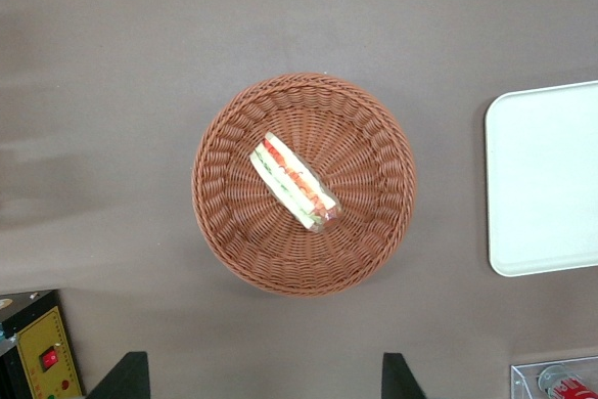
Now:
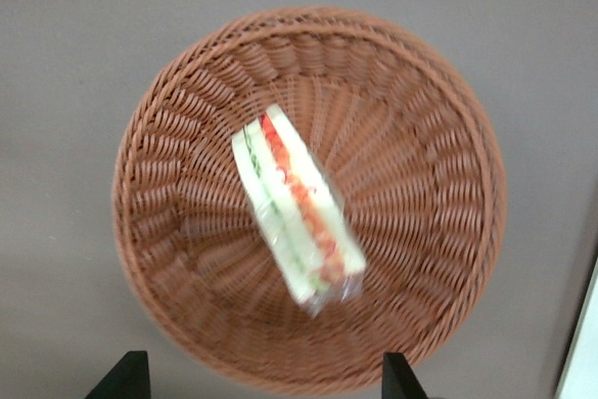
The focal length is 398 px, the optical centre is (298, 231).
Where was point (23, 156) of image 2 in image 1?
[131, 200]
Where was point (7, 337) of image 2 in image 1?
[146, 311]
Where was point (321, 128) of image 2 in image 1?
[298, 137]
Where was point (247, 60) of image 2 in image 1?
[247, 112]
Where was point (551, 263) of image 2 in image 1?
[460, 179]
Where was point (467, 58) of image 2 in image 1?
[372, 73]
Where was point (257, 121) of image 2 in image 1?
[261, 143]
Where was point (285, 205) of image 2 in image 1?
[288, 184]
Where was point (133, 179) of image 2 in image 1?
[202, 194]
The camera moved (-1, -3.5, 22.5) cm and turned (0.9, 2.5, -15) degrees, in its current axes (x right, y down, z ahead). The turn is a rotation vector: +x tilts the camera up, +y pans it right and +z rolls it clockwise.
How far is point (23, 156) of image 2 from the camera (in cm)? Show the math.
In image 1: (131, 200)
Lens distortion: small
With the camera's turn undone = (131, 200) rotated by (-0.9, -2.5, 15) degrees = (124, 161)
Shift in x = 124 - 23 = 101 px
Pixels from centre = 124 - 298 = -174 px
Depth = (focal length * move right - pixels from centre * move ahead) / shift = (398 * (-1) - (-174) * 22.5) / 101 = (-398 - (-3915)) / 101 = 3517 / 101 = 34.8 cm
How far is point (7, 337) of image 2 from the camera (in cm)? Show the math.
In image 1: (146, 311)
Lens distortion: small
With the camera's turn undone = (146, 311) rotated by (-0.9, -2.5, 15) degrees = (109, 274)
Shift in x = 109 - 7 = 102 px
Pixels from centre = 109 - 298 = -189 px
Depth = (focal length * move right - pixels from centre * move ahead) / shift = (398 * (-1) - (-189) * 22.5) / 102 = (-398 - (-4252.5)) / 102 = 3854.5 / 102 = 37.8 cm
